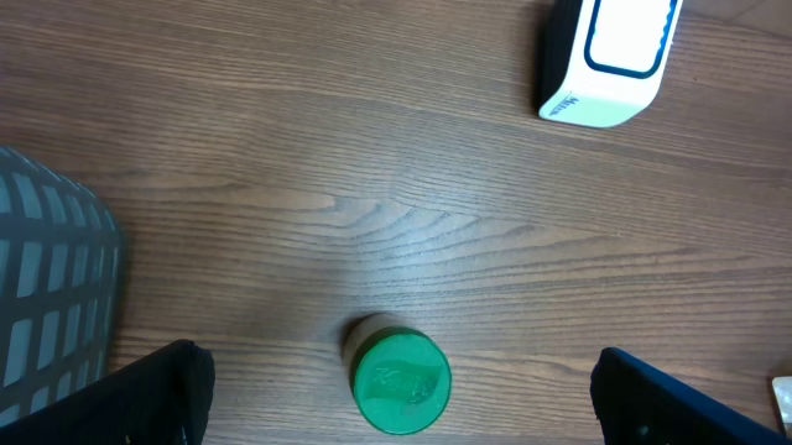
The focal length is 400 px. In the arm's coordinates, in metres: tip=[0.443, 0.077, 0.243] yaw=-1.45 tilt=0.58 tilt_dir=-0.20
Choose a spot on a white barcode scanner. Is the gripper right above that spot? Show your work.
White barcode scanner: at (609, 36)
Going straight down, the gripper lands at: (335, 290)
Offset right in the image: about 0.211 m
Offset up in the image: about 0.210 m
Image right, in the arm's axes = (cos(yaw), sin(yaw)) = (cos(-1.45), sin(-1.45)) = (0.121, -0.993)
Image up, in the arm's axes = (-sin(yaw), cos(yaw)) = (0.993, 0.121)
Move = offset right * image right + offset up * image up = 0.211 * (0.121, -0.993) + 0.210 * (0.993, 0.121) = (0.234, -0.184) m
Goal = tip + move = (0.443, 0.077) + (0.234, -0.184) = (0.677, -0.107) m
Distance to move = sqrt(0.234^2 + (-0.184)^2) = 0.298 m
Lined up (within 0.02 m)? 0.298 >= 0.02, so no
